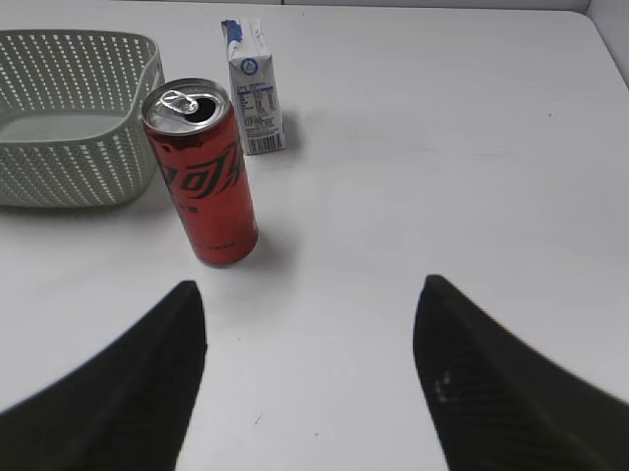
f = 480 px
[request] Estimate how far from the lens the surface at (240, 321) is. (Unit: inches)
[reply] 13.8 inches.
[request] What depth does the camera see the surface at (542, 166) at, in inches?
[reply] 17.2 inches.
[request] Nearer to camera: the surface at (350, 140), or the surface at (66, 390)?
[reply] The surface at (66, 390).
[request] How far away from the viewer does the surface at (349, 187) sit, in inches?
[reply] 17.0 inches.
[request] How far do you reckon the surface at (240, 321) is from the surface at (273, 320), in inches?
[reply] 1.0 inches.
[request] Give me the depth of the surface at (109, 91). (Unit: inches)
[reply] 19.4 inches.
